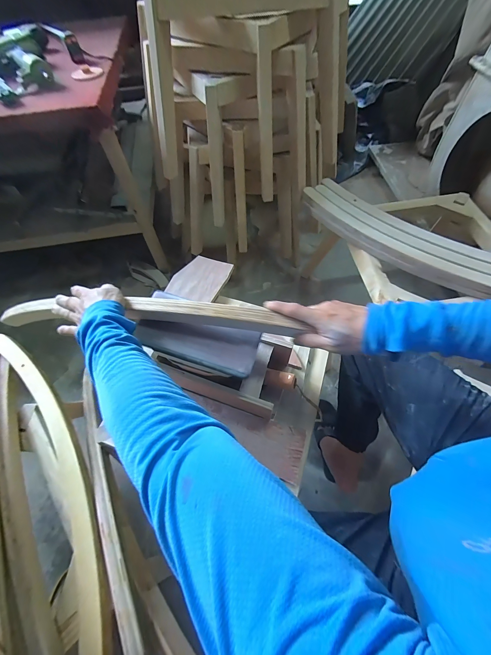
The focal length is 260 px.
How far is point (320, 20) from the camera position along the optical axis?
652 millimetres

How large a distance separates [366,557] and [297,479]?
165 mm

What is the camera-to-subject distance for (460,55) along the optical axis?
1.117m

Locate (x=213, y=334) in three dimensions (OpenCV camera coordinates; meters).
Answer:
(-0.056, 0.012, 0.448)

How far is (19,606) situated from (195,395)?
0.414 meters

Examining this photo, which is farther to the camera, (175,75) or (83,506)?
(175,75)

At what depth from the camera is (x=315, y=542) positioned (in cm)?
14.2

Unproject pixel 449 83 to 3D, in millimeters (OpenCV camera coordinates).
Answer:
(943, -1126, 1212)

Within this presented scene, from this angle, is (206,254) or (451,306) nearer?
(451,306)

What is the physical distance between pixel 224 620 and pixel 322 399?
0.878m

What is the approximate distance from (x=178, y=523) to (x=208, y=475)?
0.033 metres

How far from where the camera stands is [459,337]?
322mm

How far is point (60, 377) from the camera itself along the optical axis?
1059 millimetres

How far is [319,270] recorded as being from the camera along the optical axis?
4.074ft

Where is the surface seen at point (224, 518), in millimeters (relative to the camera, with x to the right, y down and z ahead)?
(-12, 112, 153)

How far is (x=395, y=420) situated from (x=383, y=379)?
0.083 m

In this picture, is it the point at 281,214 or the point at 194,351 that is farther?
the point at 281,214

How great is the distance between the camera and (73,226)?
3.335 ft

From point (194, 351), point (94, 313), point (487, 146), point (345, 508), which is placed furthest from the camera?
point (487, 146)

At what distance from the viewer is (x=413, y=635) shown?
11.0 centimetres

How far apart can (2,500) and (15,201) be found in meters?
1.044

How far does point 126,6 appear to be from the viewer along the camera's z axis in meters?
1.258

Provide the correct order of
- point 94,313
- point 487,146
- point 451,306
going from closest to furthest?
point 451,306, point 94,313, point 487,146
